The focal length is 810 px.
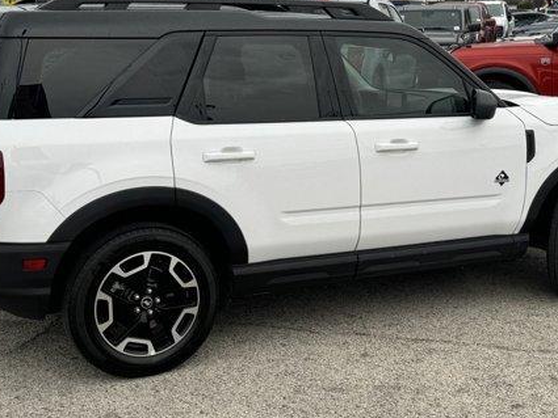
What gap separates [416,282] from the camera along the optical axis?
5.25m

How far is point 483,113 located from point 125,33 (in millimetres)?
1929

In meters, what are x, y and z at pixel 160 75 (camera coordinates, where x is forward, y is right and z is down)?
(3.80, -0.56, -0.63)

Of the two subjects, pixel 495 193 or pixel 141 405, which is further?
pixel 495 193

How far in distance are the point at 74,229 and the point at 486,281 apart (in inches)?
113

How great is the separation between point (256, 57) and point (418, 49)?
3.27 ft

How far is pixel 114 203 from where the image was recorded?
11.9 ft

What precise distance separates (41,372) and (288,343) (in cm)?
125

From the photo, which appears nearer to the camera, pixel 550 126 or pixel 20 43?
pixel 20 43

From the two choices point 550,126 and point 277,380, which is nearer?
point 277,380

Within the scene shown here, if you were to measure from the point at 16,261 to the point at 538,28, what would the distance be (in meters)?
26.7

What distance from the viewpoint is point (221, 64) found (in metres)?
3.91

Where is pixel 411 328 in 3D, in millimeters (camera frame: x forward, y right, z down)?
(4483, 736, 663)

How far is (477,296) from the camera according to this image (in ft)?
16.4

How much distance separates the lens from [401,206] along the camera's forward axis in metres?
4.25

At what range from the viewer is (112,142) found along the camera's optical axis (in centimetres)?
363

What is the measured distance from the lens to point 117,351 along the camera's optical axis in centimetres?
379

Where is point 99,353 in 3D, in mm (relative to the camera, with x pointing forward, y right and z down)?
(3743, -825, 663)

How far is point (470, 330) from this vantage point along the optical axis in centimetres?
444

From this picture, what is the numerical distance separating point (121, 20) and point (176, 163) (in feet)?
2.35

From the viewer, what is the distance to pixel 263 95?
13.1 feet
